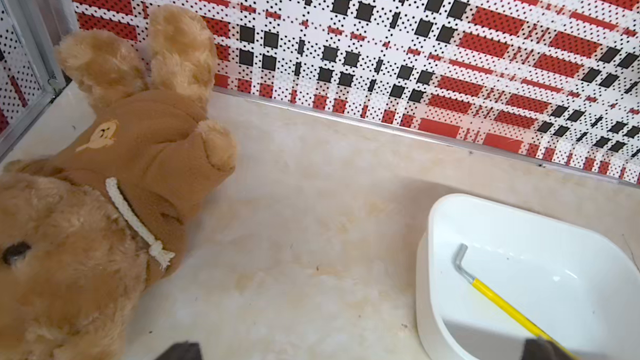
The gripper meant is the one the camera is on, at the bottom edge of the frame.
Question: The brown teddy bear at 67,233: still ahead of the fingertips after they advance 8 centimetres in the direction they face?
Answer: Yes.

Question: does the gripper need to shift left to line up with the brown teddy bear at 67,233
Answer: Yes.

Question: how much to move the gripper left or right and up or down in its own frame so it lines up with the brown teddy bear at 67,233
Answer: 18.7 centimetres left; 5.5 centimetres down.

